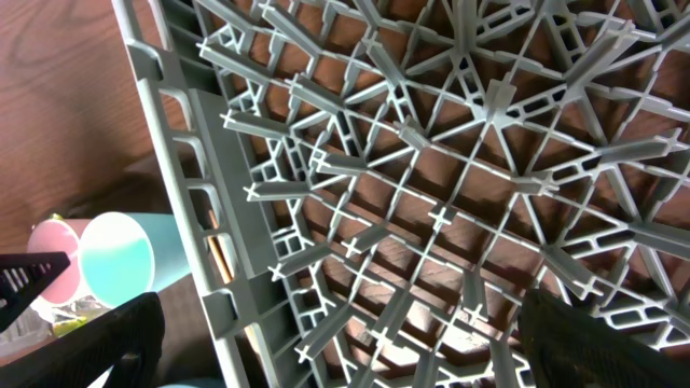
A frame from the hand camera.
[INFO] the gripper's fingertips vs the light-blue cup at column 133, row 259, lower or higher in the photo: Lower.
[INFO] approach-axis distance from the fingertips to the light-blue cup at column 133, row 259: 0.187 meters.
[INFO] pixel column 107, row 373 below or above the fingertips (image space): Below.
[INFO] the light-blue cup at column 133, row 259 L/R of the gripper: Left.
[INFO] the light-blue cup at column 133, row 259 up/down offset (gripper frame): 0.114 meters down.
